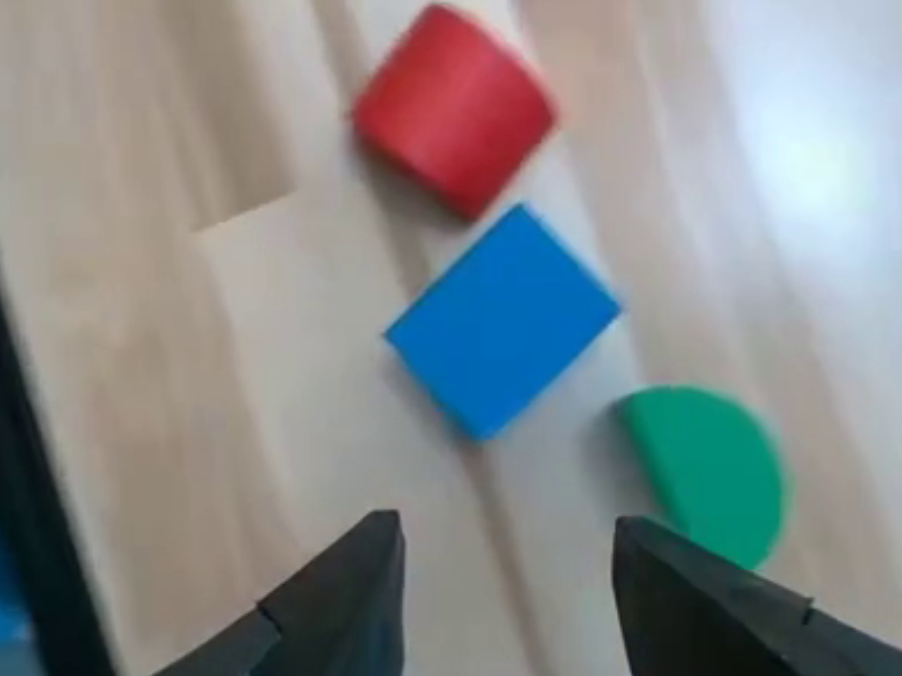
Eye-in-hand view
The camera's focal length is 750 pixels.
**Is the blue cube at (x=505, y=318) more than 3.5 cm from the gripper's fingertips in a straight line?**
Yep.

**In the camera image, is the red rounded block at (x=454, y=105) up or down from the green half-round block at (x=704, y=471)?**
Up.

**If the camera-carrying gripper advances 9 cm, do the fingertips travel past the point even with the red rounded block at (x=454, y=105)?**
Yep.

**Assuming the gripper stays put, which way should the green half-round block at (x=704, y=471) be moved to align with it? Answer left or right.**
Left.

